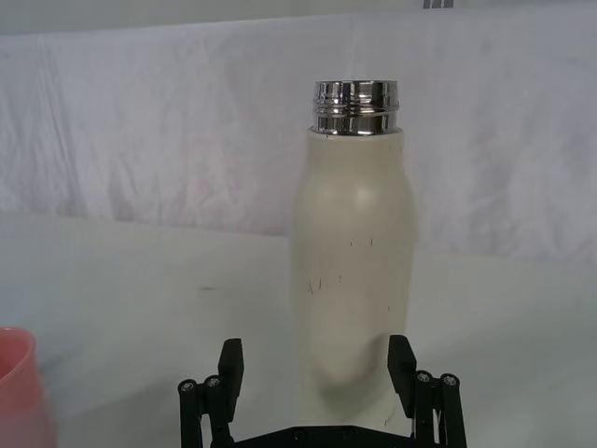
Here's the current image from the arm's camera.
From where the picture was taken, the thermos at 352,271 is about 16.8 cm away.
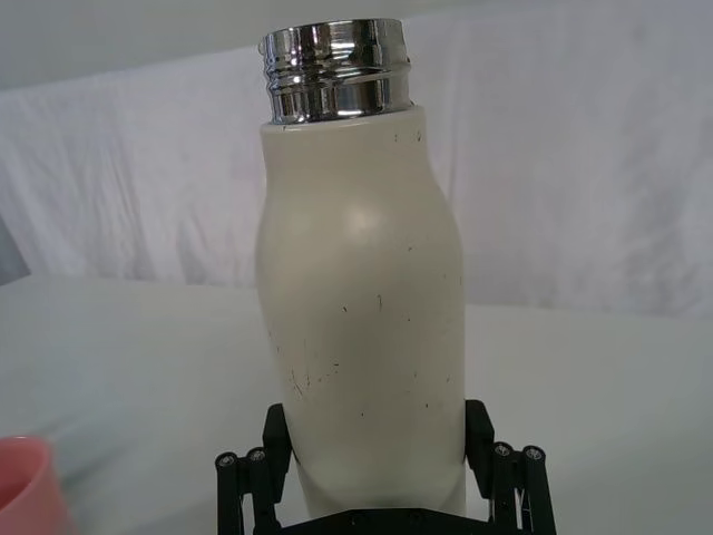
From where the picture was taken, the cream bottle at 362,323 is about 11.8 cm away.
